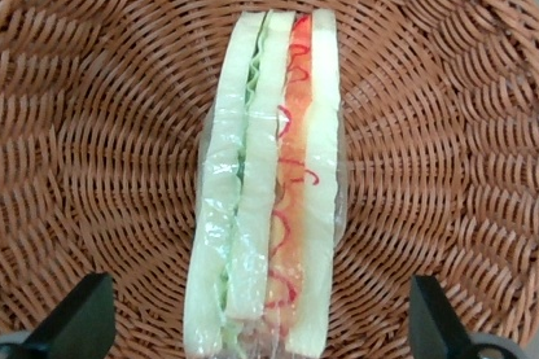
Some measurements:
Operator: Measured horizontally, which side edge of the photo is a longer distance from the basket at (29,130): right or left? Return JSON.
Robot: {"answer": "right"}
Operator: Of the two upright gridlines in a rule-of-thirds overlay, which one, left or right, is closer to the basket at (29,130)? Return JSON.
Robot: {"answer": "left"}
